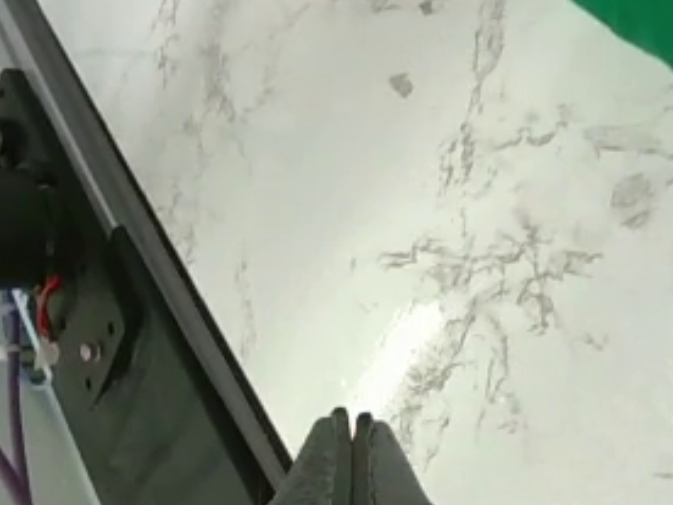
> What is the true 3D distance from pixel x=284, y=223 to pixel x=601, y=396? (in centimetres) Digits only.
14.8
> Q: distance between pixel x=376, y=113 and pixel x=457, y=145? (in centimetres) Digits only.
3.9
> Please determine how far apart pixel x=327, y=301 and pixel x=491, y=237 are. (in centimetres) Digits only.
8.0
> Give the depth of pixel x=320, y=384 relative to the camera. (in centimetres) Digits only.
33.8
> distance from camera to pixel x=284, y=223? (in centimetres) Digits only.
35.1
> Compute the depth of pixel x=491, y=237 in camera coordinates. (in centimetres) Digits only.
27.0
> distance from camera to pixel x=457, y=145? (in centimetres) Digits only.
28.0
